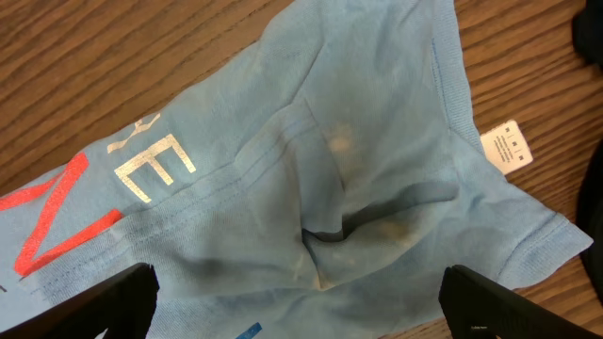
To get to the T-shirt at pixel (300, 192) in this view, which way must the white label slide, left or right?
Left.
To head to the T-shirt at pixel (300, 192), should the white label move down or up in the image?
Down.
